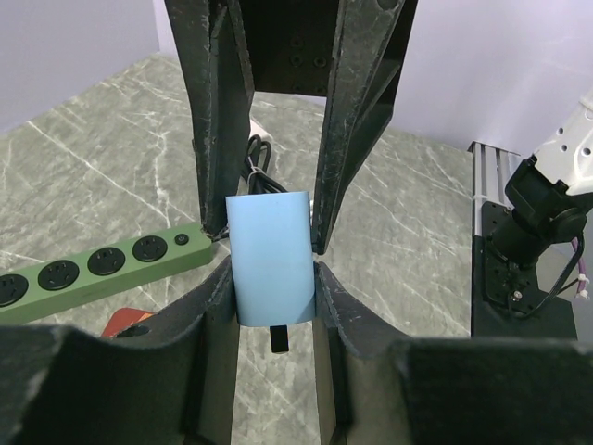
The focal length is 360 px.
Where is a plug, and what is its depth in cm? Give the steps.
Location: (269, 250)
Opposite edges: (231, 262), (312, 257)
Size in the image = √((312 - 231)² + (262 - 257)²) = 81 px
Actual size ≈ 2.6 cm
Depth = focal length · actual size / size in the image = 360 · 2.6 / 81 = 11.6 cm
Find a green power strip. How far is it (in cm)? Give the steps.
Location: (93, 269)
Opposite edges: (95, 250), (109, 295)
Size in the image = √((109 - 95)² + (295 - 250)²) = 47 px
Actual size ≈ 5.0 cm
Depth = focal length · actual size / size in the image = 360 · 5.0 / 47 = 38.3 cm
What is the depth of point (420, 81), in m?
0.670
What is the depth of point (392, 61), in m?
0.136
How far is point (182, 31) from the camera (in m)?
0.110
